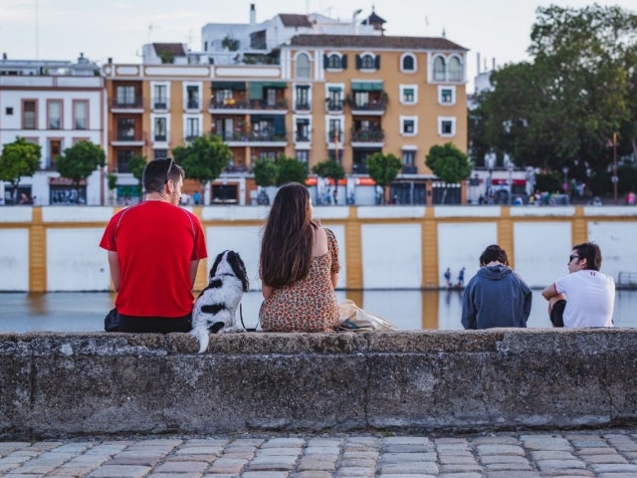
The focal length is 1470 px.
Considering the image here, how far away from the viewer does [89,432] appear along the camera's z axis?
814cm

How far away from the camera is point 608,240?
61888mm

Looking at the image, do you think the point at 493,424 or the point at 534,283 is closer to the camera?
the point at 493,424

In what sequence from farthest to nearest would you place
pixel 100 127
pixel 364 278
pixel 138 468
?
pixel 100 127 → pixel 364 278 → pixel 138 468

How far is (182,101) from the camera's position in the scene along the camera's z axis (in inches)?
2964

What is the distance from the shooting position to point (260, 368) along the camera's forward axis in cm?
815

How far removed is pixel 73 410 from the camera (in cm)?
815

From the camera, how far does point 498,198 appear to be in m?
75.1

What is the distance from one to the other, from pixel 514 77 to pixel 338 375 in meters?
66.8

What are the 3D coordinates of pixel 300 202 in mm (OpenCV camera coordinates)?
(-106, -208, 8438)

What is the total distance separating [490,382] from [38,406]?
252 cm

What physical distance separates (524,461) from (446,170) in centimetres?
6440

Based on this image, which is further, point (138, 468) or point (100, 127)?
point (100, 127)

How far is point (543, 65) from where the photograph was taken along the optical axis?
71.7 m

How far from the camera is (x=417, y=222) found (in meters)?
61.5

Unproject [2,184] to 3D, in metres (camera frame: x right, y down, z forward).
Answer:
(-15.66, -2.69, 73.00)

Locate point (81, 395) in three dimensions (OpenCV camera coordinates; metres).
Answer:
(-1.32, 0.87, 8.17)

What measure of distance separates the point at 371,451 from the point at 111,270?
6.34ft

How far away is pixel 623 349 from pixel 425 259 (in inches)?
2092

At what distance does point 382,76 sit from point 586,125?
11.9 m

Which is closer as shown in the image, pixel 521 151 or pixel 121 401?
pixel 121 401

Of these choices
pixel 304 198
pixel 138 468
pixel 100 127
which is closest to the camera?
pixel 138 468

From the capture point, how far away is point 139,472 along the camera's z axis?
6.87 m
